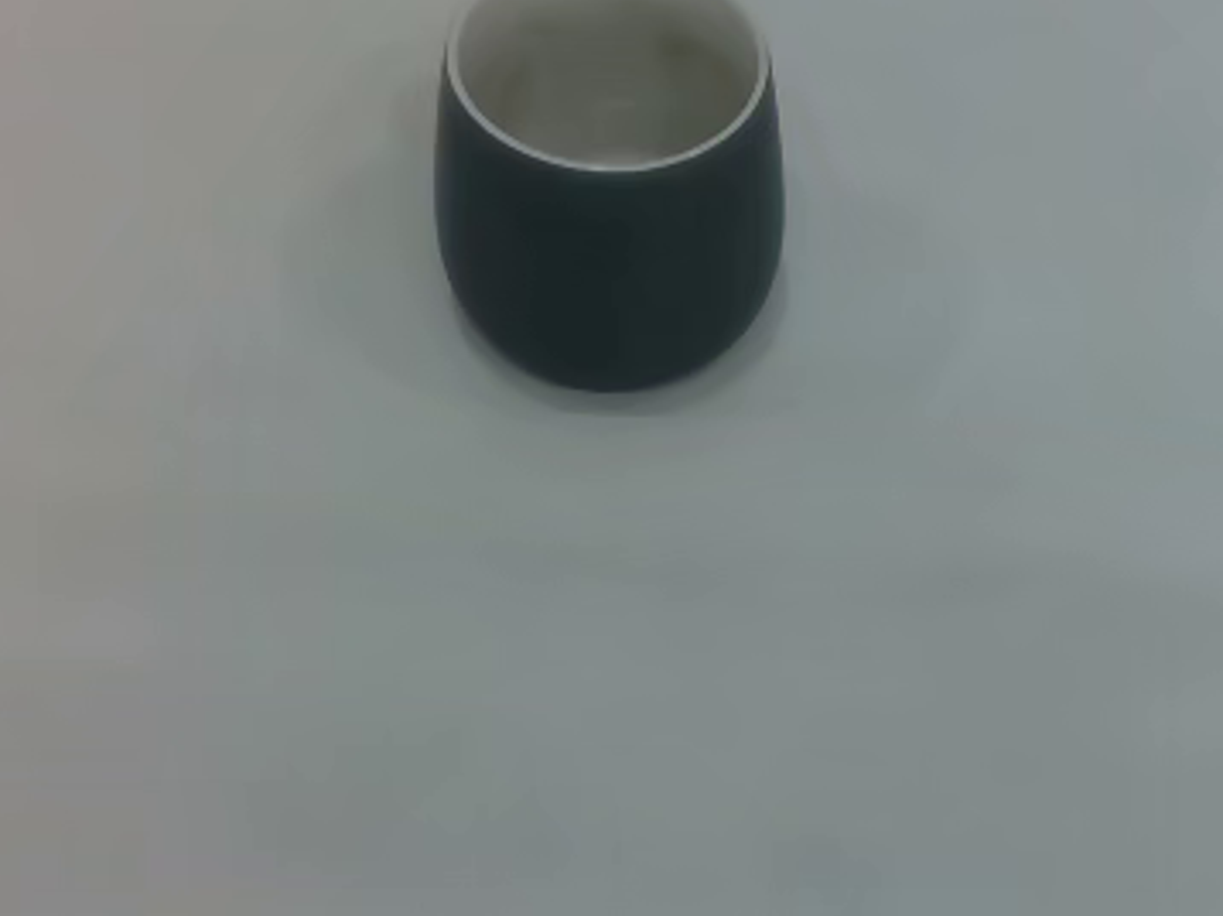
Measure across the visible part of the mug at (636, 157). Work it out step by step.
Physical size ≈ 9.0 cm
Endpoints: (438, 157), (780, 157)
Apparent size = 780 - 438 = 342 px
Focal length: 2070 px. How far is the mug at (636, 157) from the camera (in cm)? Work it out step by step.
Depth = focal length × physical size / apparent size = 2070 × 9.0 / 342 = 54.5 cm
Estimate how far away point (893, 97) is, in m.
0.648
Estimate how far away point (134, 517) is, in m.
0.551
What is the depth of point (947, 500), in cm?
57.0
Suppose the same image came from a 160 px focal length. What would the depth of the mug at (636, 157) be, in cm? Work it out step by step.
Depth = focal length × physical size / apparent size = 160 × 9.0 / 342 = 4.2 cm
